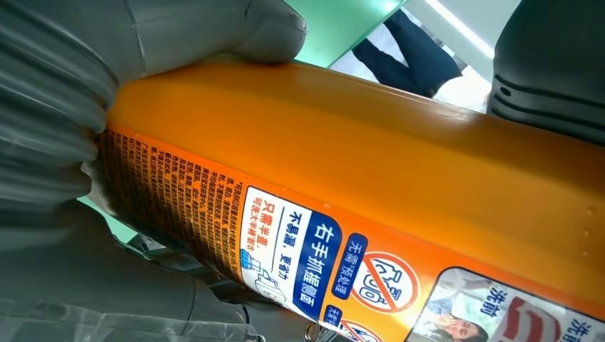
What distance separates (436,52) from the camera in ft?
5.708

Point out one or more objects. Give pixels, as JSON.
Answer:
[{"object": "bottle", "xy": [370, 164]}]

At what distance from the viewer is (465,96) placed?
1779mm
